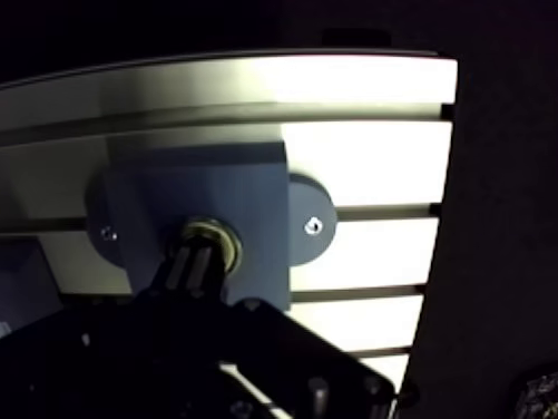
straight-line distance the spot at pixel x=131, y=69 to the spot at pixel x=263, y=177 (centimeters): 7.3
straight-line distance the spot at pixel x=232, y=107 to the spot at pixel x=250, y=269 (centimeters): 7.0
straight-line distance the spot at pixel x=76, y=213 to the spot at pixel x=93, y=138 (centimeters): 4.2
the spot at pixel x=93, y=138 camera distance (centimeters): 17.9
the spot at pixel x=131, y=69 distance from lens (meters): 0.166
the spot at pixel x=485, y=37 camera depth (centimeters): 100.3
